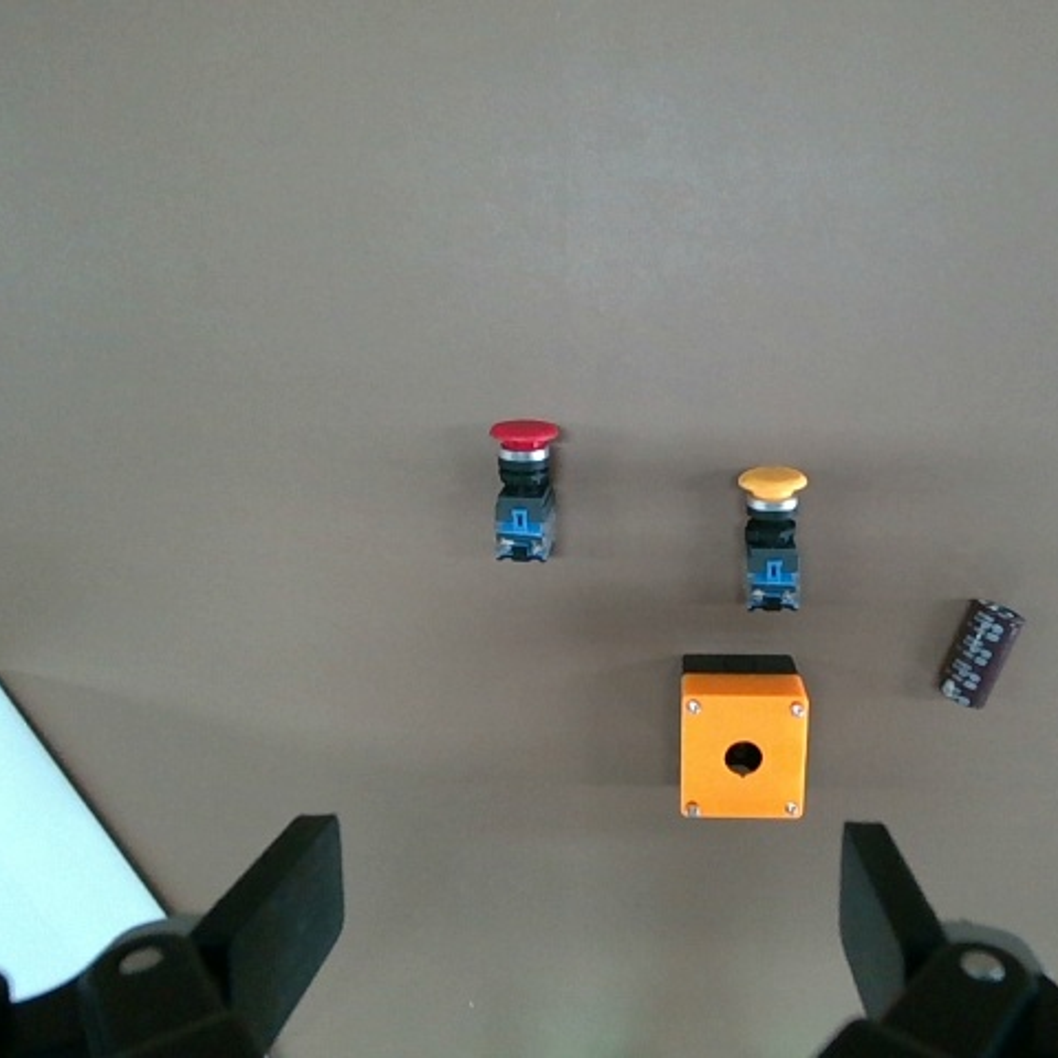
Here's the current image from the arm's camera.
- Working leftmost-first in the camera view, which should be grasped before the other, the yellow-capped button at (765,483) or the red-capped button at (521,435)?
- The red-capped button
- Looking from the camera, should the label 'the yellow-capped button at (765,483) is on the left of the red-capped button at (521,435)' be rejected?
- Yes
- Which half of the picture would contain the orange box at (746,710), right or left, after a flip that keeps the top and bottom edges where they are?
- Left
